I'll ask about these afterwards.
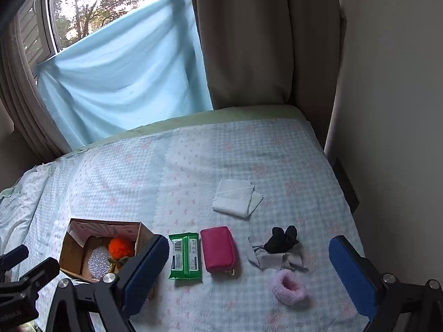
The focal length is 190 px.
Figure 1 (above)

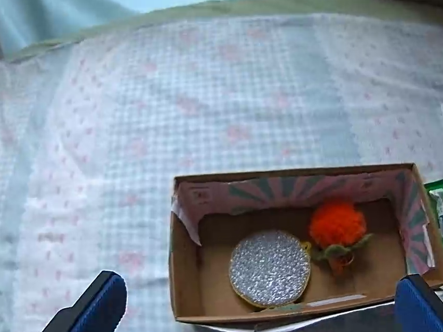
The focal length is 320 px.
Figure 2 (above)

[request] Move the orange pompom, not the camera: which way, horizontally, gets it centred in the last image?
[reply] left
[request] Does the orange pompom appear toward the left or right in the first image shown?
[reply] left
